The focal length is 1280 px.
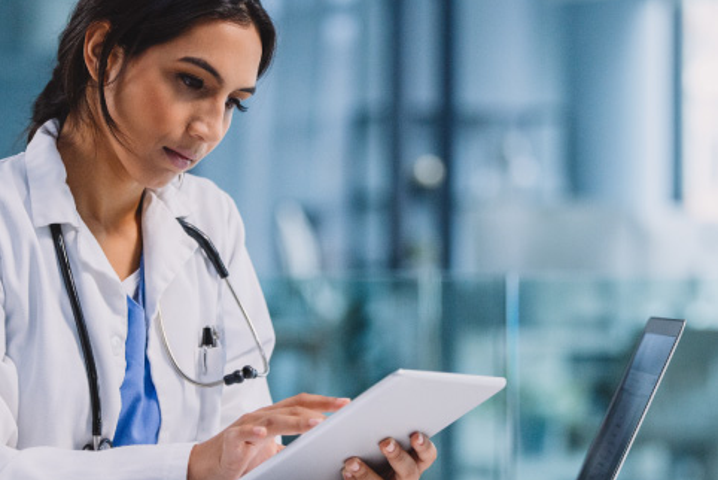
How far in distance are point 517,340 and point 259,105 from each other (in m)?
2.34

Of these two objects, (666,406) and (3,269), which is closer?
(3,269)

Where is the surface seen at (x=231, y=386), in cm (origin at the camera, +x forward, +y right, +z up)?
(178, -18, -20)

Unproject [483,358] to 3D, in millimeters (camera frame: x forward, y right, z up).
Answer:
(3504, 341, -324)

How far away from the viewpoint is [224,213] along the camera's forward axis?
1889mm

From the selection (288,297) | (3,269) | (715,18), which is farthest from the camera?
(715,18)

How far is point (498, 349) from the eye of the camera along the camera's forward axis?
11.5ft

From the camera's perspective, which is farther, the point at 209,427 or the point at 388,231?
the point at 388,231

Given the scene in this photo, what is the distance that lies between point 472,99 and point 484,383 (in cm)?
770

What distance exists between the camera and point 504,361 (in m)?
3.50

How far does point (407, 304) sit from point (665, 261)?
120 centimetres

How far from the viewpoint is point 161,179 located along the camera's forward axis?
5.39 ft

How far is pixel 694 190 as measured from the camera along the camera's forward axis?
29.3 feet

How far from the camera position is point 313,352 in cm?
351

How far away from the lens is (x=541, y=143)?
29.4ft

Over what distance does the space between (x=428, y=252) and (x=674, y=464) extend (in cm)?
212

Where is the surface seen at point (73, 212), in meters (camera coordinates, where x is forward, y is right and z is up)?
(1.58, -0.35, 0.03)

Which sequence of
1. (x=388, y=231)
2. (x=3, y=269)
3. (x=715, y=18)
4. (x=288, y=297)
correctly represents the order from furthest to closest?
(x=715, y=18), (x=388, y=231), (x=288, y=297), (x=3, y=269)

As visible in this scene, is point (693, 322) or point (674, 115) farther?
point (674, 115)

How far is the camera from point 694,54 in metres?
8.97

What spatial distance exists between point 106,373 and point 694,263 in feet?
10.5

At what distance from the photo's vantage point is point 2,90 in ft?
15.3

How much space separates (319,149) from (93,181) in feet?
12.5
